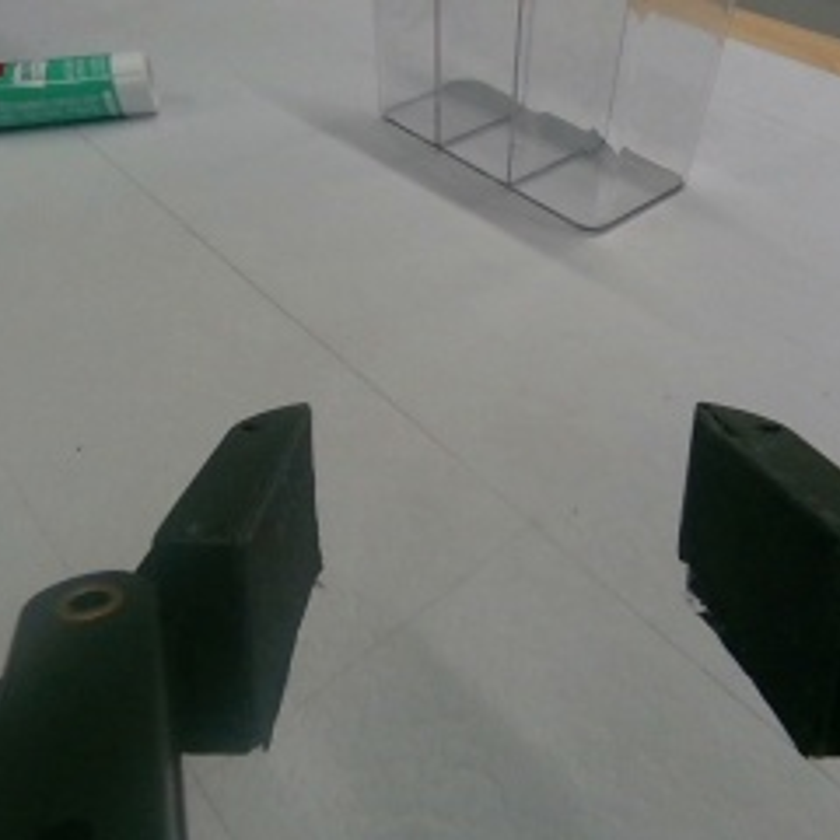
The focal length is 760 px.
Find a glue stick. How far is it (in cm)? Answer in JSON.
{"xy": [5, 96], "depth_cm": 31.4}
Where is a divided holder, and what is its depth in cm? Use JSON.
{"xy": [554, 89], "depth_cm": 25.2}
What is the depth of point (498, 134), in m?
0.284
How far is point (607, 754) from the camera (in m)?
0.151
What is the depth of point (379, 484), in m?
0.197
